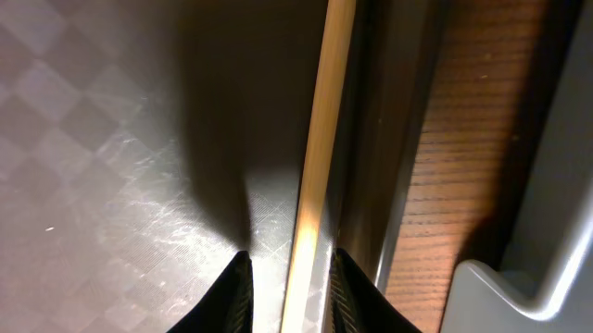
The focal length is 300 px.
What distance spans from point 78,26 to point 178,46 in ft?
0.08

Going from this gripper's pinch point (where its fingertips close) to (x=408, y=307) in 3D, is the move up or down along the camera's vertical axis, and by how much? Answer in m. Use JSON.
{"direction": "down", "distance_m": 0.026}

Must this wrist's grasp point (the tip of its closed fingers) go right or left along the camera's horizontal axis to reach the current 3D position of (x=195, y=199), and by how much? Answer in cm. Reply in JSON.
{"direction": "left", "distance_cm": 3.1}

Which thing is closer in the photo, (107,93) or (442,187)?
(107,93)

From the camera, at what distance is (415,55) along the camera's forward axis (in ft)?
0.27

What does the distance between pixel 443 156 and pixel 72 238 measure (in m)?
0.13

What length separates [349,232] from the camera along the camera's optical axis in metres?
0.10

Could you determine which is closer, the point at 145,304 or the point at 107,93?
the point at 107,93

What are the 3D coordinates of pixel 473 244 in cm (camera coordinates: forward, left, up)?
(11.6, -7.0, -3.1)

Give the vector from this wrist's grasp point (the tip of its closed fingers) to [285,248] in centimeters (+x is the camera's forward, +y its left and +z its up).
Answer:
(1.2, 0.3, 0.5)

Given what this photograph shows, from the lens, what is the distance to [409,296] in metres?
0.12

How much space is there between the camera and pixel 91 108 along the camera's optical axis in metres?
0.08

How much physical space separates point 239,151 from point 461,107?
71mm

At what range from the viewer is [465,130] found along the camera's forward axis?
98mm

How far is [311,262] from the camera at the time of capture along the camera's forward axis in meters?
0.11

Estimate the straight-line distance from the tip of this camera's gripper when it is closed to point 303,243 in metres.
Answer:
0.01

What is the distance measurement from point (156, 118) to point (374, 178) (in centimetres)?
6.9

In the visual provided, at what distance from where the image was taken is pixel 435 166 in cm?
10.2

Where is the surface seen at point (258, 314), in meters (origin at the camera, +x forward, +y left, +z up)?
(0.117, 0.013, -0.059)

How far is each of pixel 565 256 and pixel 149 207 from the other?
0.12 metres

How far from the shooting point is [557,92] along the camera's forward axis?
0.310 feet

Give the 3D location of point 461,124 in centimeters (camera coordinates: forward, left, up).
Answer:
(9.7, -5.5, 1.3)

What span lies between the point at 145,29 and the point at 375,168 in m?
0.08

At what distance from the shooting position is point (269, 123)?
0.09 metres
